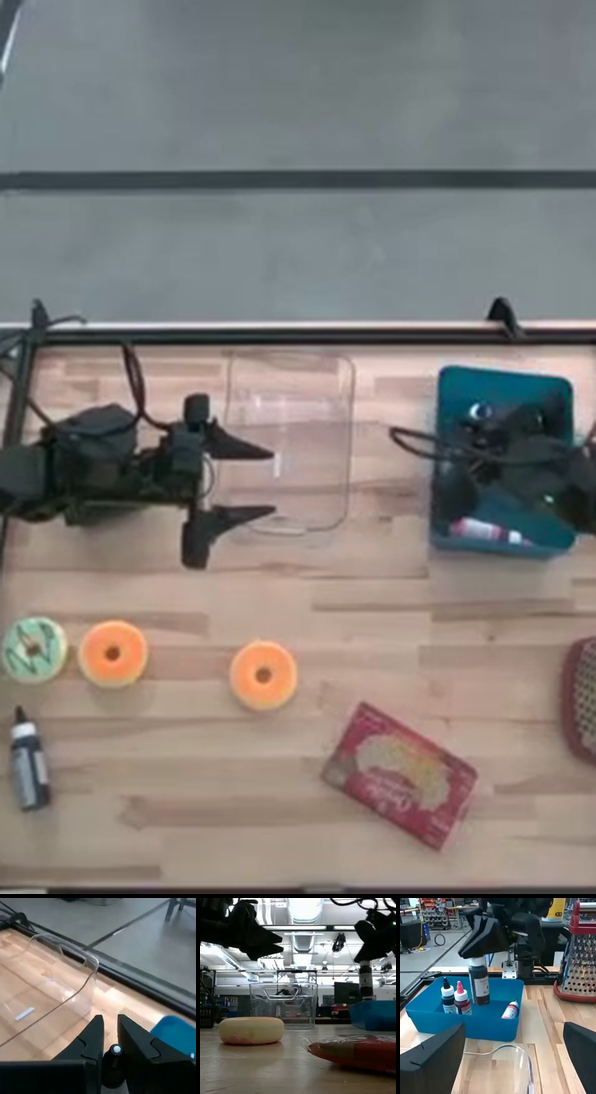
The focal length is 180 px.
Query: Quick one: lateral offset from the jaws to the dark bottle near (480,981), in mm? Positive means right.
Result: -46
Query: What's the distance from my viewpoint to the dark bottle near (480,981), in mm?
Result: 318
